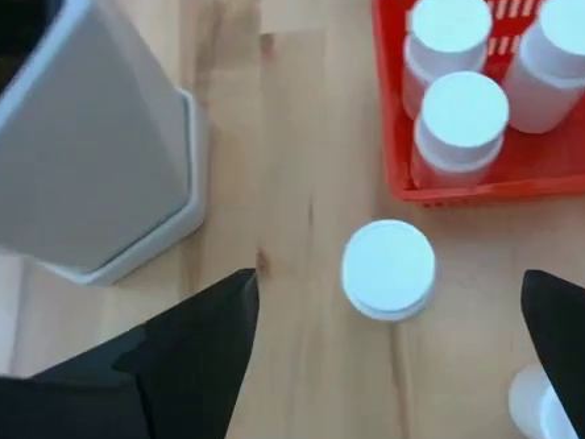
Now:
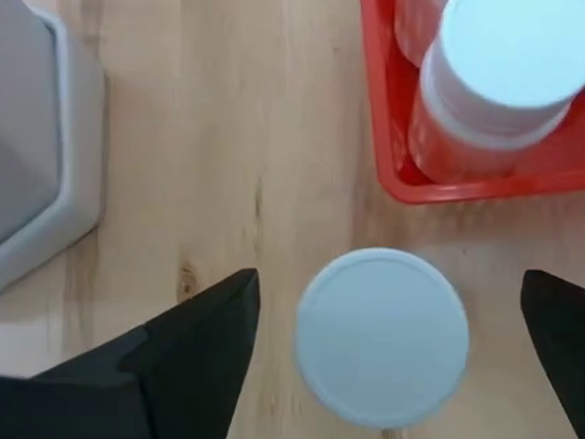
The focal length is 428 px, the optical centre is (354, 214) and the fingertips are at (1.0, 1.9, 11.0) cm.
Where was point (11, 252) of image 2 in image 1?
[153, 239]
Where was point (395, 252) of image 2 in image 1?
[396, 221]
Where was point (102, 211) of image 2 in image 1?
[206, 217]
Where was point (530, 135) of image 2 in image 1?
[476, 162]
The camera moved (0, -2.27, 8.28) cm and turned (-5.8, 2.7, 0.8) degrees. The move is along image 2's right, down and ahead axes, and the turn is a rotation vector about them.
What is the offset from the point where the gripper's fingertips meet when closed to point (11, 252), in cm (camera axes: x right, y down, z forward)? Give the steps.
In image 1: (153, 239)
Lens distortion: small
With the camera's turn undone = (153, 239) rotated by (5.8, -2.7, -0.8) degrees = (128, 199)
Parallax in x = 128 - 11 = 117 px
Pixels from centre = 128 - 354 = -226 px
Depth = (focal length * move right - pixels from centre * move ahead) / parallax = (428 * 0 - (-226) * 8.28) / 117 = (0 - (-1871.28)) / 117 = 1871.28 / 117 = 16.0 cm
Right of the camera ≈ -13.0 cm
Down from the camera ≈ 1.4 cm
From the fingertips = (right, down, depth) - fingertips = (-13.0, 1.4, 16.0) - (1.0, 1.9, 11.0) = (-14.0, -0.5, 5.0) cm
Is that point where the fingertips would close? no
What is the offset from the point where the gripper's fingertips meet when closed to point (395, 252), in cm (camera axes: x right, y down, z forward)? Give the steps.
In image 1: (396, 221)
Lens distortion: small
With the camera's turn undone = (396, 221) rotated by (5.8, -2.7, -0.8) degrees = (376, 177)
Parallax in y = 177 - 252 = -75 px
Pixels from centre = 177 - 214 = -37 px
Depth = (focal length * move down - pixels from centre * move ahead) / parallax = (428 * (-2.27) - (-37) * 8.28) / (-75) = (-971.56 - (-306.36)) / (-75) = -665.2 / (-75) = 8.9 cm
Right of the camera = (x - centre x) * depth / focal length = (395 - 354) * 8.9 / 428 = 0.9 cm
Down from the camera = (y - centre y) * depth / focal length = (252 - 214) * 8.9 / 428 = 0.8 cm
From the fingertips = (right, down, depth) - fingertips = (0.9, 0.8, 8.9) - (1.0, 1.9, 11.0) = (-0.1, -1.1, -2.1) cm
Is that point where the fingertips would close? maybe
